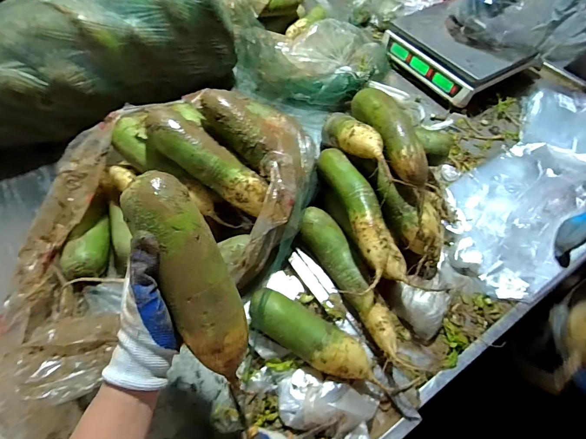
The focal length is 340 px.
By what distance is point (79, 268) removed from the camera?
578 mm

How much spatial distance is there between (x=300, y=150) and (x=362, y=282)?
0.284m

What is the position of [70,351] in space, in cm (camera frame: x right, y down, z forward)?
(-31.8, 18.9, 49.2)

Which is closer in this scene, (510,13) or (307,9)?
(510,13)

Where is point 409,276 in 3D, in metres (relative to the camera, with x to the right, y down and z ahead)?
(0.193, 0.093, 0.567)

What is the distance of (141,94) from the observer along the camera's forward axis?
0.864 meters

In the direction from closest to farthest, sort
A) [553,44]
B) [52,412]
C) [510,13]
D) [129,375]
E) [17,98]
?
[129,375] < [52,412] < [17,98] < [510,13] < [553,44]

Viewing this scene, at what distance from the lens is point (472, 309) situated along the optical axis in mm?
612

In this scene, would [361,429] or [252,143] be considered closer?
[361,429]

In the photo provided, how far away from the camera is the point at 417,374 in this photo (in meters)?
0.546

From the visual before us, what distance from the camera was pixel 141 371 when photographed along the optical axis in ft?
1.064

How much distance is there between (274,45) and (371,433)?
35.69 inches

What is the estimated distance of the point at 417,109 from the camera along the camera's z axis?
92.6 cm

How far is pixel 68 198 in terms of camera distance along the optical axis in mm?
616

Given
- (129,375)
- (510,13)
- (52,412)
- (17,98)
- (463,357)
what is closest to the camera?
(129,375)

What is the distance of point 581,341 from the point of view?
1.119 feet

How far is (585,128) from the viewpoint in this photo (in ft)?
2.871

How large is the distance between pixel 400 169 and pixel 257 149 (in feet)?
0.833

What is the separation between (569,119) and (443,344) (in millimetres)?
690

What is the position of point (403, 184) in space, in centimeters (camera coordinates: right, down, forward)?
(19.2, -6.1, 59.6)

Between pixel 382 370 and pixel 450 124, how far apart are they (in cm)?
64.8

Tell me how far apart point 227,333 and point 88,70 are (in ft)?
2.170

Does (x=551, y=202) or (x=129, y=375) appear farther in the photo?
(x=551, y=202)
